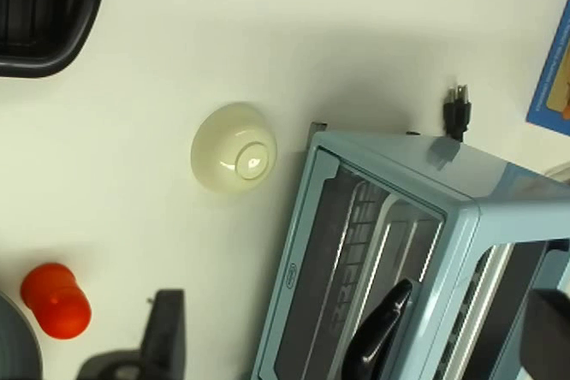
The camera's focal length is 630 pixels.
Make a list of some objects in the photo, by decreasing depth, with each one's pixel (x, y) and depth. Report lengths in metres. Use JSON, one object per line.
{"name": "black power plug", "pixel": [457, 107], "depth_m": 0.677}
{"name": "white bowl", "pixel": [234, 150], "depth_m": 0.530}
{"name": "red toy", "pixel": [62, 310], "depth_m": 0.473}

